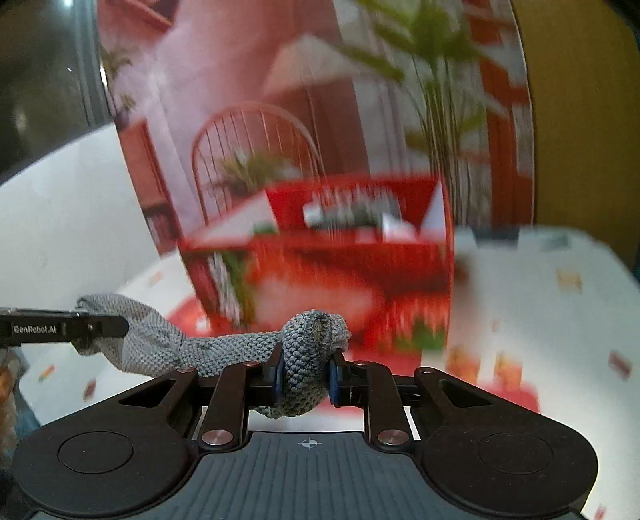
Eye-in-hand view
Give me the depth of the red strawberry-printed box at (320,272). Give it in cm. Number only. 27.7
what is distance of the white printed cover at (540,300) to the camera
Give it in cm. Number only. 29.1
Which is farther from the spot the photo was taken from, pixel (85,397) or pixel (91,210)? pixel (91,210)
Would you say pixel (107,265) or pixel (488,317) is farther from the camera? pixel (107,265)
camera to pixel (281,107) distance pls
Give it in cm. Number only. 63.0
